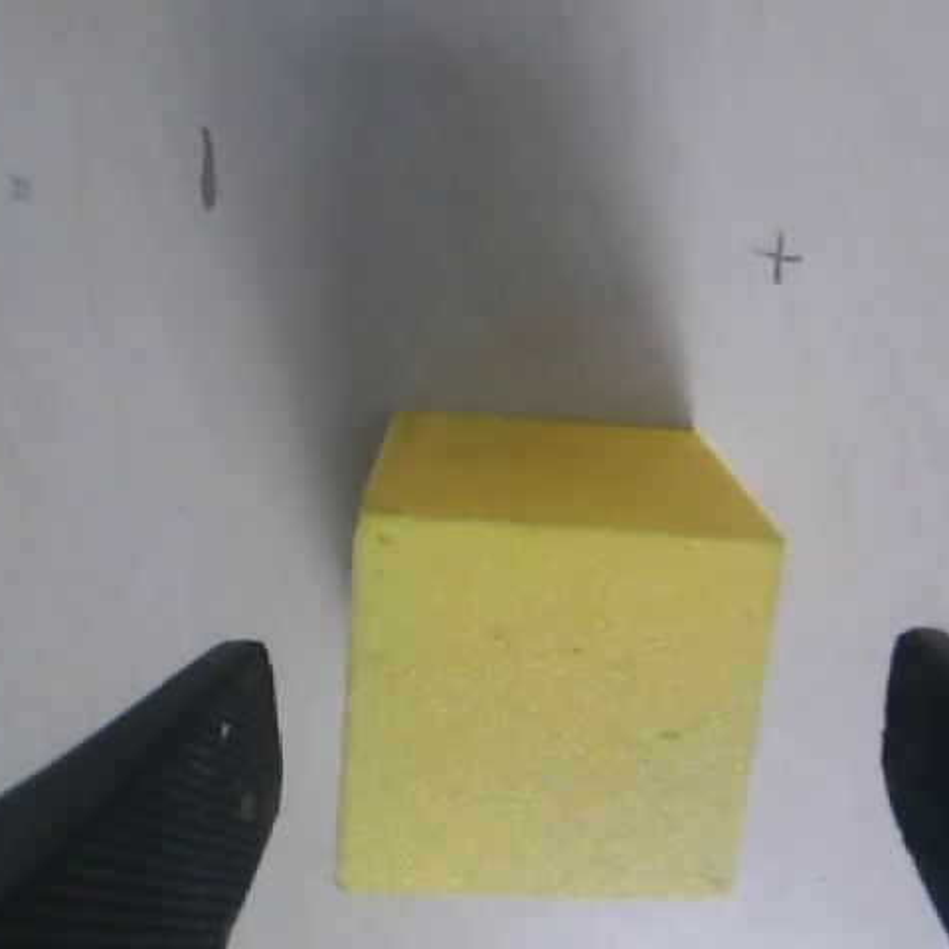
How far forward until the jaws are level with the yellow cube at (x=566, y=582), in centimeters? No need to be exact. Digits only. 2
